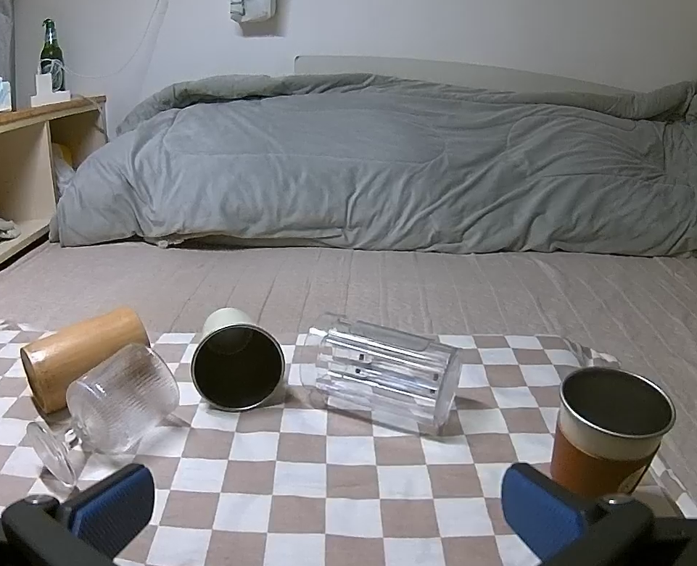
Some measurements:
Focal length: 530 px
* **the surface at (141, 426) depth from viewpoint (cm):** 42
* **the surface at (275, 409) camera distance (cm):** 48
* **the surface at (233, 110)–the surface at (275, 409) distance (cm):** 98
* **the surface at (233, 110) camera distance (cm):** 126
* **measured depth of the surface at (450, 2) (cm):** 136
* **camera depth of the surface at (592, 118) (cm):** 132
